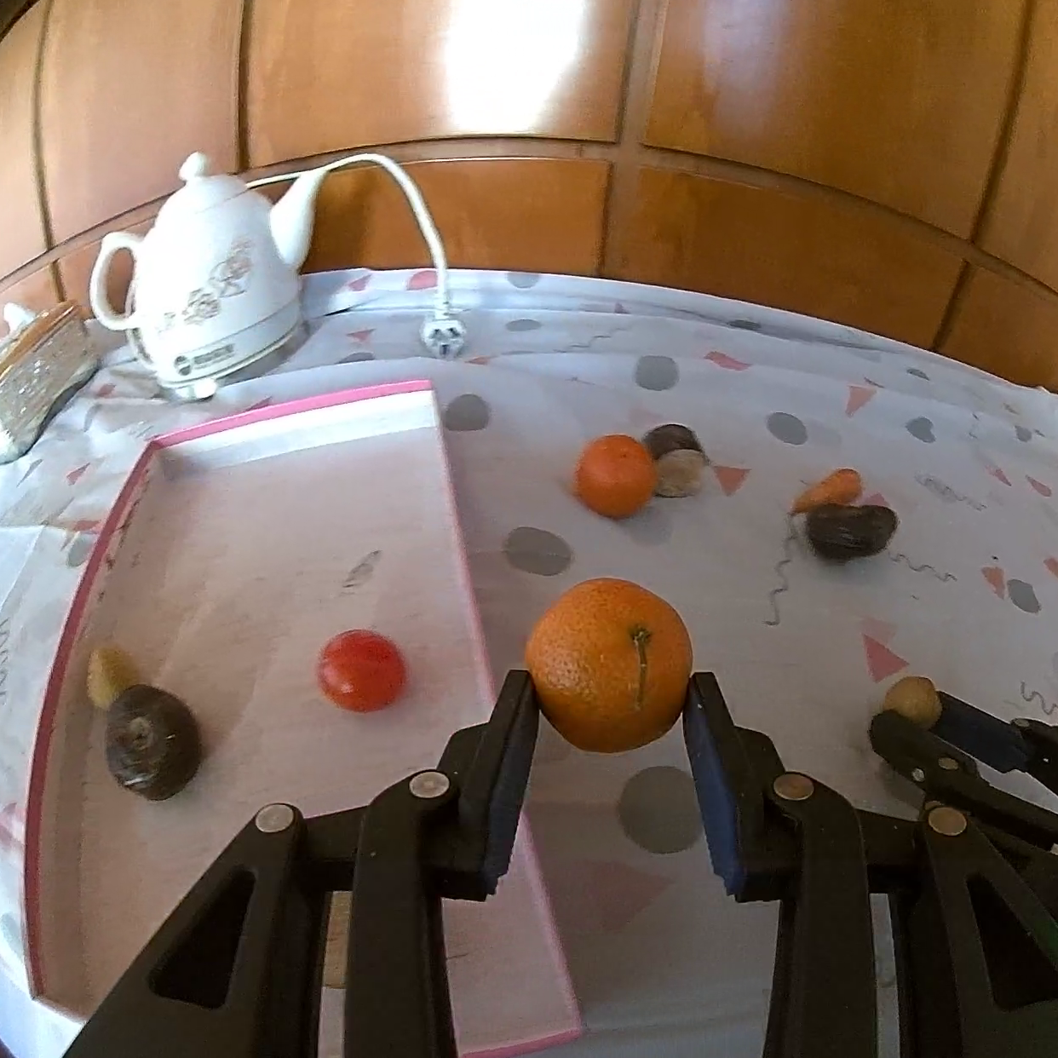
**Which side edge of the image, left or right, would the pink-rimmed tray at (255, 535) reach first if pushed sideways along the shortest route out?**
Left

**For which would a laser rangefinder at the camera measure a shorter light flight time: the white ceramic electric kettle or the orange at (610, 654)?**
The orange

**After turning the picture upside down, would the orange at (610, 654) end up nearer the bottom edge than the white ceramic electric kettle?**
No

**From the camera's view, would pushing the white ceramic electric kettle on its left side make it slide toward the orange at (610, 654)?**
Yes

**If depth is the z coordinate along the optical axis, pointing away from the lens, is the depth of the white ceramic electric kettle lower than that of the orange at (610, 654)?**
No

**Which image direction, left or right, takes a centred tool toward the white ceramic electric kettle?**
Left

